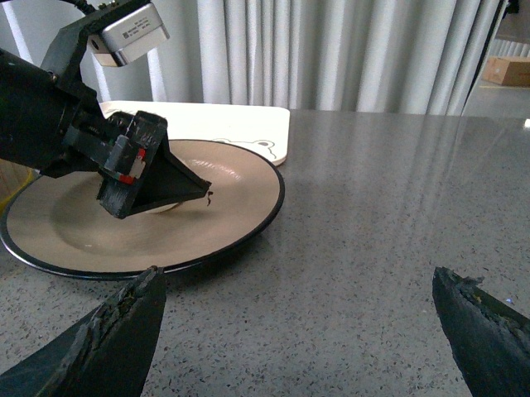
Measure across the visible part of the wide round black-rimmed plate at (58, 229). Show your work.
Real size: about 20.8 cm
Edge pixels: (11, 252), (281, 176)
Apparent size = sqrt((281 - 11)^2 + (252 - 176)^2) = 280 px
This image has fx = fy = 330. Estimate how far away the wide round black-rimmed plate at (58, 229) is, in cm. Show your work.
Distance = focal length * real size / apparent size = 330 * 20.8 / 280 = 24.5 cm
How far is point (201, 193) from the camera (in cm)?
26.9
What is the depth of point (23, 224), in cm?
23.9
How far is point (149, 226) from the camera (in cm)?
29.2
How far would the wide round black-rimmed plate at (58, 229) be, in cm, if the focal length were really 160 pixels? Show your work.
Distance = focal length * real size / apparent size = 160 * 20.8 / 280 = 11.9 cm
